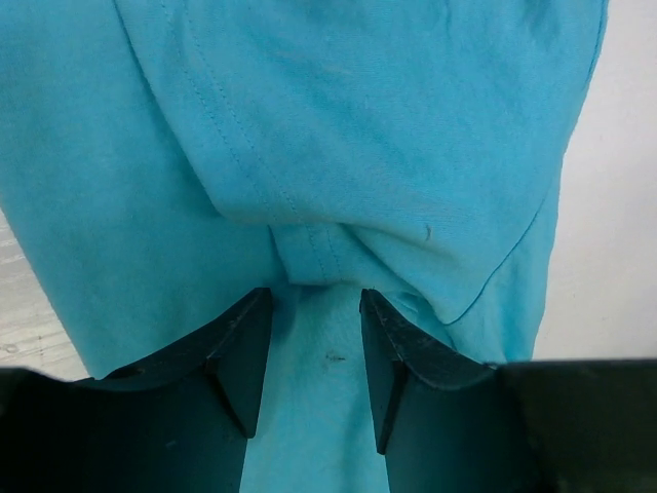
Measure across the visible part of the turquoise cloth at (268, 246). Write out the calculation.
True size ≈ 20.2 cm
Opposite edges: (23, 246), (550, 246)
Apparent size = 550 − 23 = 527 px
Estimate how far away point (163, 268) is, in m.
0.144
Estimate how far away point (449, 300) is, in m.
0.165
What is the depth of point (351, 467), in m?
0.198
